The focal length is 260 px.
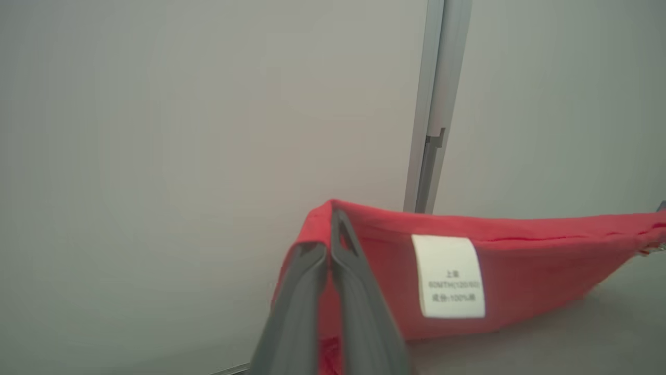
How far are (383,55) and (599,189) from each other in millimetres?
668

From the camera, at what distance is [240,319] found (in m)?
0.405

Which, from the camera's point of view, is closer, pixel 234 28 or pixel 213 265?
pixel 234 28

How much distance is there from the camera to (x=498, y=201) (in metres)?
0.510

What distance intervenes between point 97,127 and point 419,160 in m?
0.413

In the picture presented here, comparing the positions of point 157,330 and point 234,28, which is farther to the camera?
point 157,330

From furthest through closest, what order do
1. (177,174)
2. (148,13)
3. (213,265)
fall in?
(213,265) → (177,174) → (148,13)

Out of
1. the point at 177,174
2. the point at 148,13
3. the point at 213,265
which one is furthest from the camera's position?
the point at 213,265

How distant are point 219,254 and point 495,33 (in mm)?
506

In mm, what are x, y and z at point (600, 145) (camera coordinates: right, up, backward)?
(583, 77, -534)

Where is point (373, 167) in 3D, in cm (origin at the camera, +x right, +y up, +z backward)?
(6.1, 1.9, -38.2)

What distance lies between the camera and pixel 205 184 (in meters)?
0.311

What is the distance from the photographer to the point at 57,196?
0.857 ft

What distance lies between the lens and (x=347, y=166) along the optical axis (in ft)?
1.203

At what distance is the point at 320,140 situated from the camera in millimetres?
339

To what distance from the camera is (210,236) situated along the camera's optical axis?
1.108 feet

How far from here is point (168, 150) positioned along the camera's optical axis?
0.284m

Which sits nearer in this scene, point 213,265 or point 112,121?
point 112,121

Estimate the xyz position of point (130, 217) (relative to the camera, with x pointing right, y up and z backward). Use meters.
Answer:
(-0.238, -0.043, -0.295)

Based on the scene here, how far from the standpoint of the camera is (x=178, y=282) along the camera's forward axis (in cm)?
34.6

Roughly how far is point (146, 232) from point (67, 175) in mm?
99

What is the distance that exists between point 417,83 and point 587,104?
0.394 metres

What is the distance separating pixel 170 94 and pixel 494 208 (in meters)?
0.574
